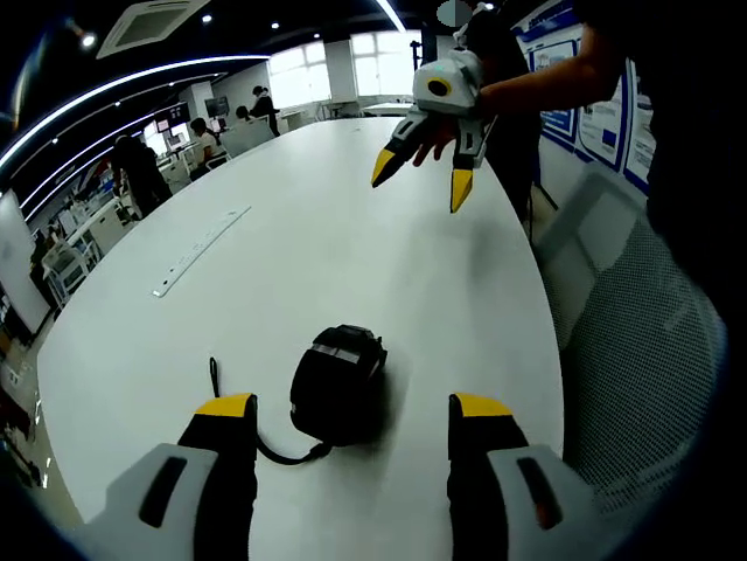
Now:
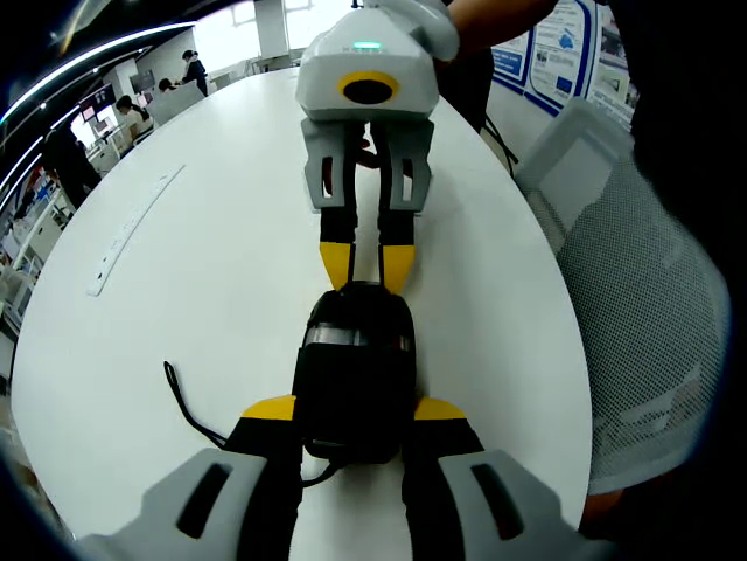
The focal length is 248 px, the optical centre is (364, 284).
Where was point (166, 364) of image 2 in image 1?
[212, 359]
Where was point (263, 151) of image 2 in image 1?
[318, 204]
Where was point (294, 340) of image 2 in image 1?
hidden
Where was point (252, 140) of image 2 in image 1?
[310, 192]
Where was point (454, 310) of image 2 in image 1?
[442, 357]
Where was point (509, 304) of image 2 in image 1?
[495, 358]
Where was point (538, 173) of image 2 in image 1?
[557, 236]
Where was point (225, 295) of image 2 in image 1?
[269, 318]
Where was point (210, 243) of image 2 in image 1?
[264, 277]
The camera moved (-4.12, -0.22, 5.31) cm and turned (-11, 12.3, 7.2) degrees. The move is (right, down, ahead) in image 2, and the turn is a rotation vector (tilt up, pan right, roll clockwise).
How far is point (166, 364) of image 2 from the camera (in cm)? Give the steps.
In image 1: (212, 359)
Lens distortion: too large to triangulate
Estimated depth: about 14.6 cm
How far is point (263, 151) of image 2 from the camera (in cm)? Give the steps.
In image 1: (318, 204)
Lens distortion: too large to triangulate
Estimated depth: about 33.6 cm
